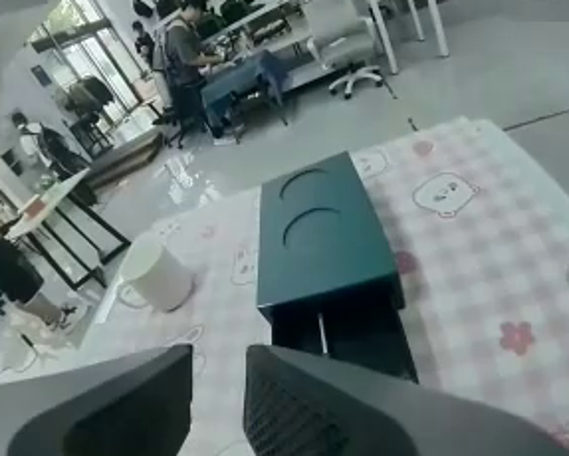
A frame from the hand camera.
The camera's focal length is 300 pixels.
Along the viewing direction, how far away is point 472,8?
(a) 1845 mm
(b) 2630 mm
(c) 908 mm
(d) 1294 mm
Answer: (b) 2630 mm
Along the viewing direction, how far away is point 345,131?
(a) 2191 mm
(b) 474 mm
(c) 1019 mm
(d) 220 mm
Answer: (a) 2191 mm
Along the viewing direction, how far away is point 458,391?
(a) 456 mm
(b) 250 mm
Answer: (b) 250 mm
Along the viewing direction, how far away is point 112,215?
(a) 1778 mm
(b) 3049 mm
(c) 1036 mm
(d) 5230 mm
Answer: (b) 3049 mm
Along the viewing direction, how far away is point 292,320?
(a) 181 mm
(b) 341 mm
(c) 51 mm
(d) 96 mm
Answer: (b) 341 mm
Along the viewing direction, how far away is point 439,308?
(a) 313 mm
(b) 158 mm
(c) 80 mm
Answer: (a) 313 mm
